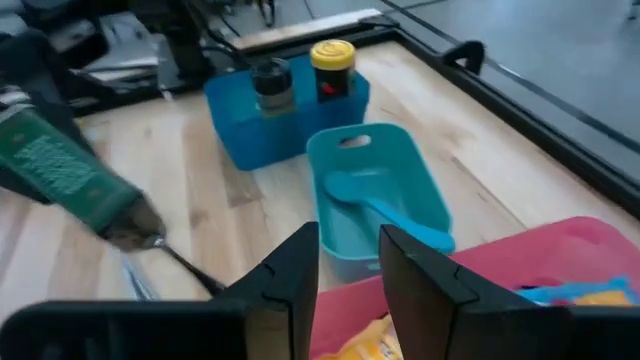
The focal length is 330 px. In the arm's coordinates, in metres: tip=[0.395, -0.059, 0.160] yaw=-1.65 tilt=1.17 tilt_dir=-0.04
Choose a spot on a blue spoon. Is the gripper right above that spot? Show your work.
Blue spoon: pixel (343, 185)
Spot straight below the gripper: below the image
Gap right in the image ≈ 0.000 m
Gap up in the image ≈ 0.184 m
Image right, in the arm's axes = (cos(yaw), sin(yaw)) = (cos(-1.65), sin(-1.65)) = (-0.079, -0.997)
Image up, in the arm's axes = (-sin(yaw), cos(yaw)) = (0.997, -0.079)
Move = gap right × image right + gap up × image up = 0.000 × (-0.079, -0.997) + 0.184 × (0.997, -0.079) = (0.183, -0.015) m
New position = tip + move = (0.395, -0.059) + (0.183, -0.015) = (0.578, -0.074) m
Distance to move = √(0.183² + (-0.015)²) = 0.184 m
Lined up (within 0.02 m)? 0.184 ≥ 0.02, so no
